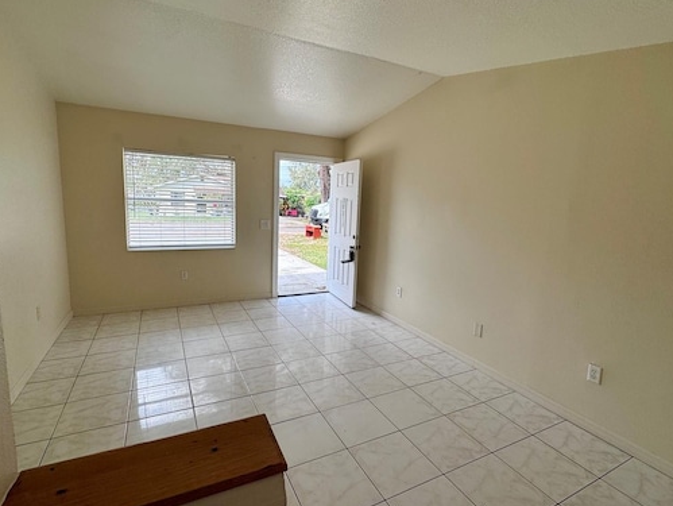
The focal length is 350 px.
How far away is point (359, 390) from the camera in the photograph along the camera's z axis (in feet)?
8.53

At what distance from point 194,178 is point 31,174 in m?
1.65

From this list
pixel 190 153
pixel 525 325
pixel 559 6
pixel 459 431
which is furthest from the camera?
pixel 190 153

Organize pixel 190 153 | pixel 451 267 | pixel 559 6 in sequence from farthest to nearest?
pixel 190 153
pixel 451 267
pixel 559 6

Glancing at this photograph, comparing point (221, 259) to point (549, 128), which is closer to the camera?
point (549, 128)

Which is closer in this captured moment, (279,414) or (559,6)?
(559,6)

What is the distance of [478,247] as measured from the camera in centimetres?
299

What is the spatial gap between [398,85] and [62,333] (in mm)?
4023

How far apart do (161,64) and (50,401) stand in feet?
8.67

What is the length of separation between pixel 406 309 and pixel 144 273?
3.06m

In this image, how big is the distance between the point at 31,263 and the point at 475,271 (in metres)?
3.59

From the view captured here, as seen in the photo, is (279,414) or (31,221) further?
(31,221)

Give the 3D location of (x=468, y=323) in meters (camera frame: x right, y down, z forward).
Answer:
(1.17, 0.62, 3.10)

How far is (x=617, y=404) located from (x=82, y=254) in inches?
191

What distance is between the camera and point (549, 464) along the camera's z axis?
1.96 metres

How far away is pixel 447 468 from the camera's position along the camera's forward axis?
6.19 feet

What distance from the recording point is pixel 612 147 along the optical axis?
2105mm

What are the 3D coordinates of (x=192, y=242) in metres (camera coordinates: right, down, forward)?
(-1.79, -0.14, 4.37)

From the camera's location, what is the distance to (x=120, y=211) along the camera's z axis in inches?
155

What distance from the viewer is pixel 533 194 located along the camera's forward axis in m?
2.55

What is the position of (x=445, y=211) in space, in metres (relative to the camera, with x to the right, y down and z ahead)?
(1.03, -0.39, 3.30)

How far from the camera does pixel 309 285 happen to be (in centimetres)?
559

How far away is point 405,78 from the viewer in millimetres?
3282
